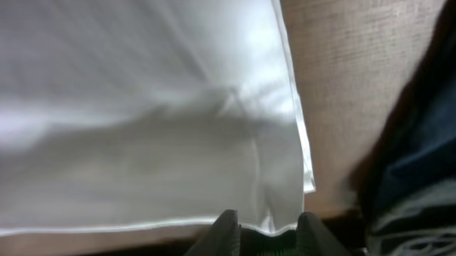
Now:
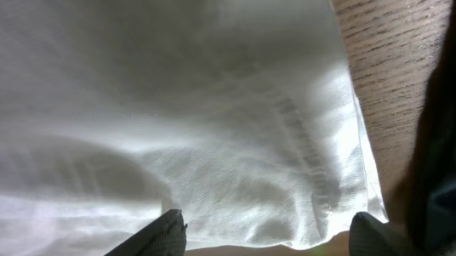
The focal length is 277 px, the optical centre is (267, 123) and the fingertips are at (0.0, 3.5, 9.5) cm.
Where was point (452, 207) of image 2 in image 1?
[400, 176]
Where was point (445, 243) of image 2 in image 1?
[391, 202]
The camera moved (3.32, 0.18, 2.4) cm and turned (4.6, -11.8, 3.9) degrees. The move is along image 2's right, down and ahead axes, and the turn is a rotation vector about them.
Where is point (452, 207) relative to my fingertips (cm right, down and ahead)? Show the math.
Same point in image 1: (400, 176)
Lens distortion: small
Without the rotation = (400, 176) rotated by (-4.6, 11.8, -3.9) degrees = (488, 196)
Disparity in x = 488 - 452 = 36 px
Pixels from centre = 488 - 267 = 221 px
Depth = (focal length * move right - pixels from centre * move ahead) / disparity = (277 * 3.32 - 221 * 2.4) / 36 = (919.64 - 530.4) / 36 = 389.24 / 36 = 10.8 cm
Right of the camera ~ 7.3 cm
Down from the camera ~ 3.4 cm
From the fingertips = (right, down, depth) - fingertips = (7.3, 3.4, 10.8) - (0.0, 3.5, 9.5) = (7.3, -0.1, 1.3) cm
Between the fingers? no
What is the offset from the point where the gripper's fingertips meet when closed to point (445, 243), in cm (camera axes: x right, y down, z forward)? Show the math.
Same point in image 1: (391, 202)
Lens distortion: small
Without the rotation = (391, 202) rotated by (-4.6, 11.8, -3.9) degrees = (480, 227)
Disparity in x = 480 - 445 = 35 px
Pixels from centre = 480 - 267 = 213 px
Depth = (focal length * move right - pixels from centre * move ahead) / disparity = (277 * 3.32 - 213 * 2.4) / 35 = (919.64 - 511.2) / 35 = 408.44 / 35 = 11.7 cm
Right of the camera ~ 7.6 cm
Down from the camera ~ 5.2 cm
From the fingertips = (right, down, depth) - fingertips = (7.6, 5.2, 11.7) - (0.0, 3.5, 9.5) = (7.6, 1.7, 2.2) cm
Between the fingers? no
